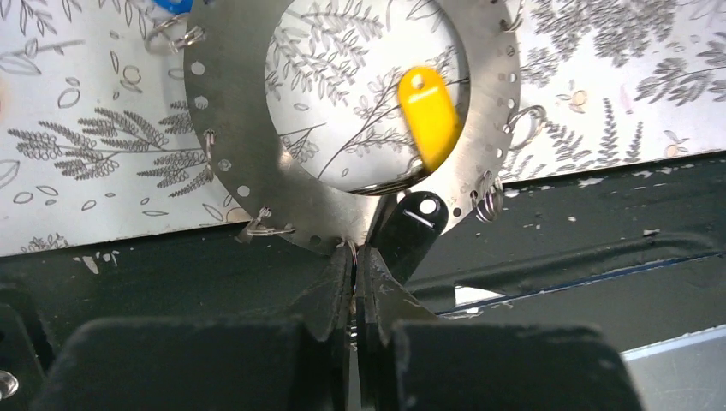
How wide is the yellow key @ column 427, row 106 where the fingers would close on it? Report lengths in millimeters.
23 mm
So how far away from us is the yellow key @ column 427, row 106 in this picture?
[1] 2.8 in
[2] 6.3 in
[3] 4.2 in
2
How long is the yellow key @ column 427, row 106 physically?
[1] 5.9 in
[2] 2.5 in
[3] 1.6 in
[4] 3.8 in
3
